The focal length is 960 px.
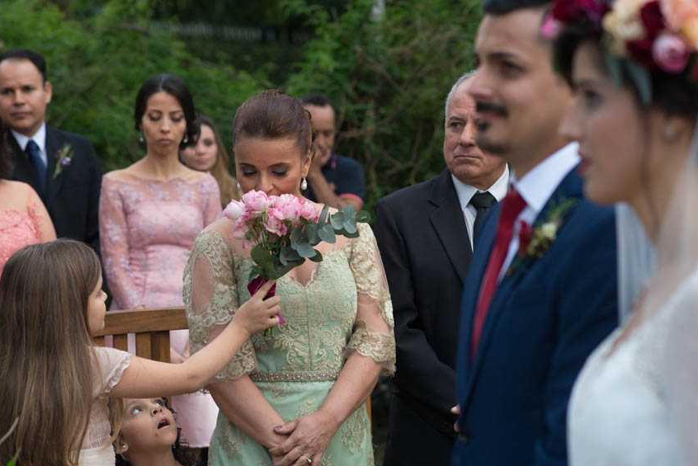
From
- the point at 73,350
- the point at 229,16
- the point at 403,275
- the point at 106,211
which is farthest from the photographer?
the point at 229,16

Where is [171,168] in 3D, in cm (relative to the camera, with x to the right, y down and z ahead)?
(-116, -42, 626)

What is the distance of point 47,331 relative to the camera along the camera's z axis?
339 cm

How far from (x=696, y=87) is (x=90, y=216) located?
5.13m

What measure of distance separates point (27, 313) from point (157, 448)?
1.12m

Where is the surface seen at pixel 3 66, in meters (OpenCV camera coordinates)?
(-2.33, -1.13, 6.45)

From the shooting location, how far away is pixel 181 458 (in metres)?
4.45

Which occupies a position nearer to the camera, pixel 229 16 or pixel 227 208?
pixel 227 208

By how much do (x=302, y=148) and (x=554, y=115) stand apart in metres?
1.62

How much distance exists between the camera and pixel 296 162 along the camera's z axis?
3.77 metres

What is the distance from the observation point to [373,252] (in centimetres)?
385

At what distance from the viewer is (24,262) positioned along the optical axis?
346 centimetres

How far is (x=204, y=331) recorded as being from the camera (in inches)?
143

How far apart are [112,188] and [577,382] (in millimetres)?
4512

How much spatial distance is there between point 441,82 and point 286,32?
47.3 feet

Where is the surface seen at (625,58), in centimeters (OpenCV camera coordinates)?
(54, -34, 190)

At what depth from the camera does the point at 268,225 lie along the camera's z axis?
3.45 meters

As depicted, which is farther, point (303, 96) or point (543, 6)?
point (303, 96)

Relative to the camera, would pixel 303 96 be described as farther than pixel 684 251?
Yes

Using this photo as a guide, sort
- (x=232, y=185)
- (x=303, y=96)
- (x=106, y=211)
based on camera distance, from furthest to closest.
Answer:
(x=303, y=96)
(x=232, y=185)
(x=106, y=211)

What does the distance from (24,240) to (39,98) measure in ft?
5.58

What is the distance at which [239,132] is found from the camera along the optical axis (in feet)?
12.2

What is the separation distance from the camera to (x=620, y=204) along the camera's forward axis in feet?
6.83
